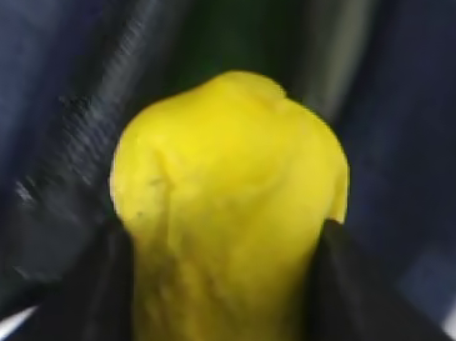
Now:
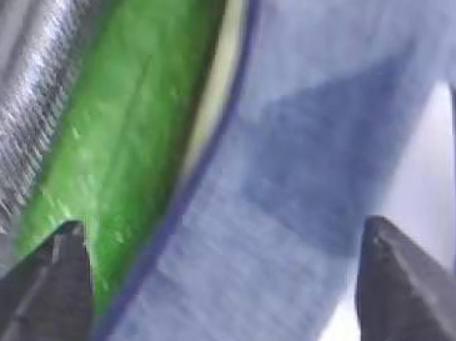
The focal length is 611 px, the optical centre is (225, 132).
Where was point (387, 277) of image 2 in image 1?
on the gripper
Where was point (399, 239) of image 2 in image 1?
on the gripper
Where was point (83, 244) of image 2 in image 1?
on the gripper
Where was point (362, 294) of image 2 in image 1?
on the gripper
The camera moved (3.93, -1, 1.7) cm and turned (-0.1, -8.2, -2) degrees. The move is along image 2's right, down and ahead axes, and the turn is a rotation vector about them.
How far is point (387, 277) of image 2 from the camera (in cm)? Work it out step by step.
In image 1: it moves with the camera, so can't triangulate
Estimated depth ≈ 10.0 cm
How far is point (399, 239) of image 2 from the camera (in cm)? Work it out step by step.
In image 1: it moves with the camera, so can't triangulate
Estimated depth ≈ 10.8 cm
